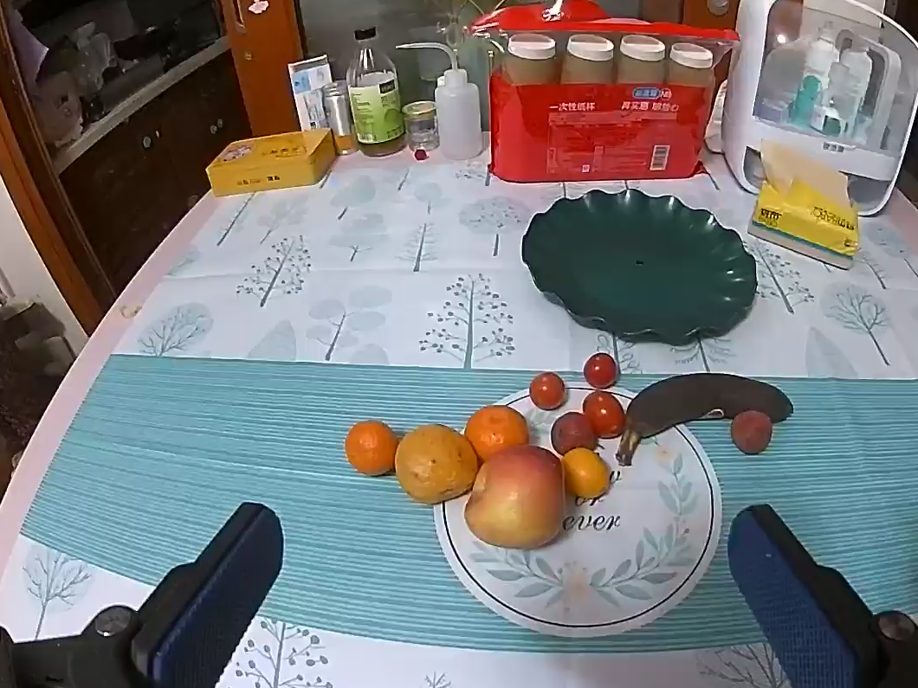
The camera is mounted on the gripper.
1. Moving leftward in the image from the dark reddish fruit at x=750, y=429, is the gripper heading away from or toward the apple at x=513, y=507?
toward
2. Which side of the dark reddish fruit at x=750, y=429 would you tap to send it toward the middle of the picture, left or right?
right
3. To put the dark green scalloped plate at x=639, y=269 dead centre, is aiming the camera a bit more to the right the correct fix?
yes
